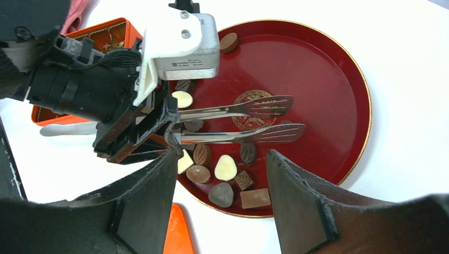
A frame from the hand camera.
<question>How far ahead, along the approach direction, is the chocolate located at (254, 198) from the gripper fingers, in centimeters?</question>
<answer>Estimated 3.3 centimeters.</answer>
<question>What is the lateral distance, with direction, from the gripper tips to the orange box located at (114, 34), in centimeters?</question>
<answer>Approximately 20.6 centimeters left.</answer>
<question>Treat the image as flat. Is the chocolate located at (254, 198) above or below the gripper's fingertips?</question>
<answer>The chocolate located at (254, 198) appears below the gripper's fingertips in the image.</answer>
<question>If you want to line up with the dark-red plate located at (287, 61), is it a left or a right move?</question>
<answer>Right, judging by the image.</answer>
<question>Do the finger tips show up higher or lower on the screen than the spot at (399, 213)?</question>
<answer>The finger tips are higher in the frame.</answer>
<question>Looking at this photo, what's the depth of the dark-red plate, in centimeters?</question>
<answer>Maybe 36.0 centimeters.</answer>
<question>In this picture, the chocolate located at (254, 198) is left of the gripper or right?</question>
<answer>I'm going with right.</answer>
